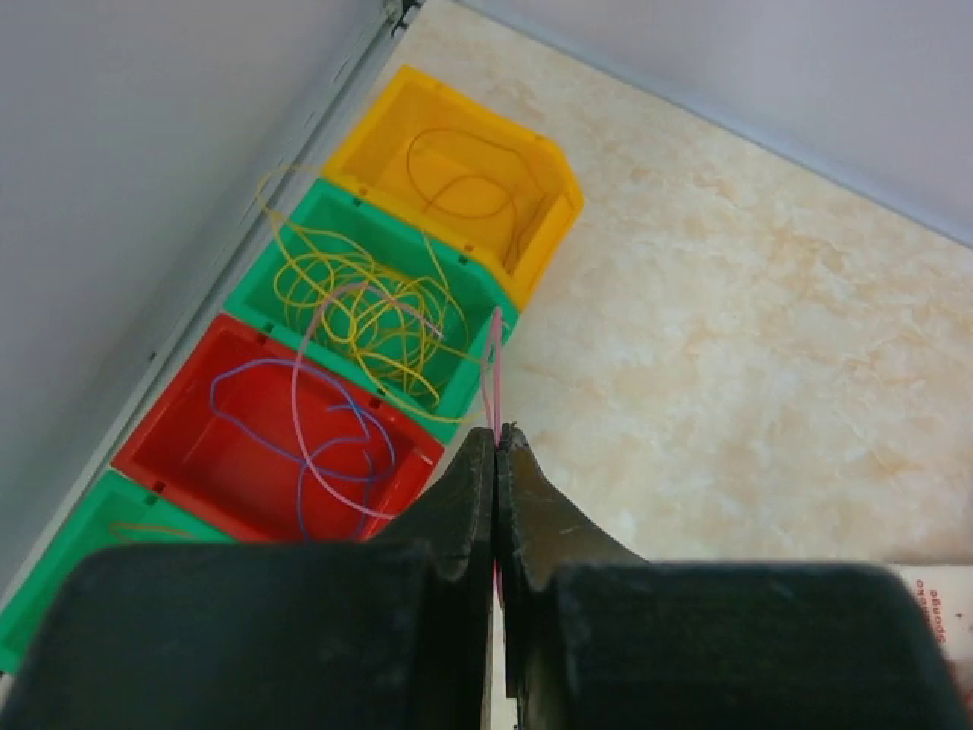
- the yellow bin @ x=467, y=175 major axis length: 18 cm
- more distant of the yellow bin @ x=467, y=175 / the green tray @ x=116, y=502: the yellow bin
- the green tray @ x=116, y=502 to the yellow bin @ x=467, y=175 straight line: 37 cm
